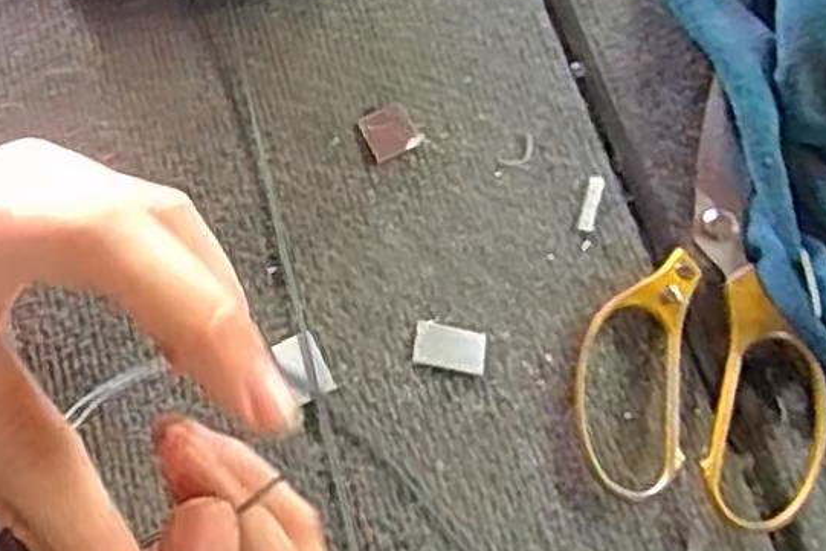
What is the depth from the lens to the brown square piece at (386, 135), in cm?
40.2
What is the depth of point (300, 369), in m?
0.366
